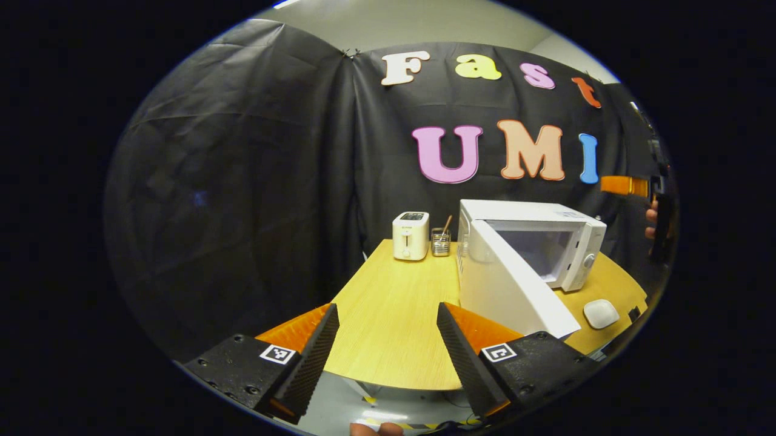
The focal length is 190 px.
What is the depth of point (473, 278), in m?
0.337
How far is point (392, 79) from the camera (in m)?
0.725
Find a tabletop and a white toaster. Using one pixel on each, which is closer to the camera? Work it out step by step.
Tabletop: pixel (394, 303), depth ≈ 44.2 cm
White toaster: pixel (411, 235), depth ≈ 63.7 cm
Compare the depths: 44.2 < 63.7
Answer: tabletop
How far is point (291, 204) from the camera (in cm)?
56.5
